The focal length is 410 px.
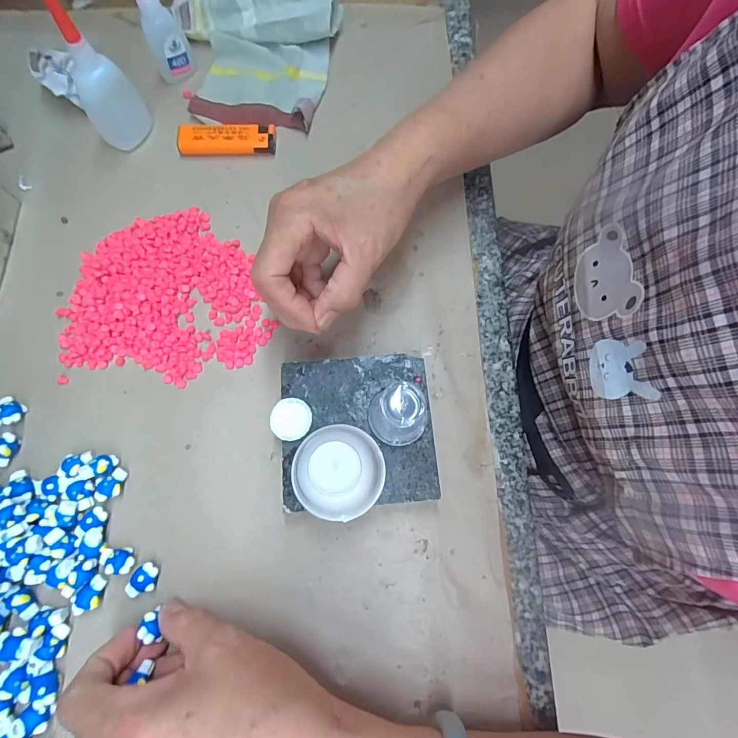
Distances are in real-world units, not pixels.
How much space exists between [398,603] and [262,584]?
0.281ft

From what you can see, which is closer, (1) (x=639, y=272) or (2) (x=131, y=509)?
(1) (x=639, y=272)

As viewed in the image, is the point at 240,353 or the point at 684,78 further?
the point at 240,353

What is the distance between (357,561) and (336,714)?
0.08m

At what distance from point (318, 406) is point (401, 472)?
2.71 inches

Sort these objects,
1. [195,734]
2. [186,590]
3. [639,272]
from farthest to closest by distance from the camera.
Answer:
[186,590] > [639,272] > [195,734]

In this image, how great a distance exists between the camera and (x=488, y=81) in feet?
0.90

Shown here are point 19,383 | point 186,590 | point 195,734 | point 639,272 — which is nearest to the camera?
point 195,734

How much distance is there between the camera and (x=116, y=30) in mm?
396

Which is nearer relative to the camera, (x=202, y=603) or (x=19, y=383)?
(x=202, y=603)

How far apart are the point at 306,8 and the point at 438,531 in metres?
0.45

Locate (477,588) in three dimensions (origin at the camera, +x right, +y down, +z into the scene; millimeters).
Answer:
(68, 137, 255)

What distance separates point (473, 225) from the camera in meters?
0.34

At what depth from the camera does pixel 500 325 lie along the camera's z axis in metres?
0.32

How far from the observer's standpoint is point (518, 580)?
265mm

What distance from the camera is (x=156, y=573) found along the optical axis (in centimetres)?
25.1

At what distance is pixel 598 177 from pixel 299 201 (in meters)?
0.17

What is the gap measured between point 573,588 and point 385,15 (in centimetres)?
55.6

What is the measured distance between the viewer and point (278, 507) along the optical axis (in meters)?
0.27

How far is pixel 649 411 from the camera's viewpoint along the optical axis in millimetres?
203

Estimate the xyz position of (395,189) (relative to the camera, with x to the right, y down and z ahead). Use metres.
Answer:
(0.016, -0.105, 0.239)

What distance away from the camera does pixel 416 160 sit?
9.70 inches

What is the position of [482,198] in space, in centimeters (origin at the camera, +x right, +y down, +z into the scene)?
(9.7, -14.6, 35.0)
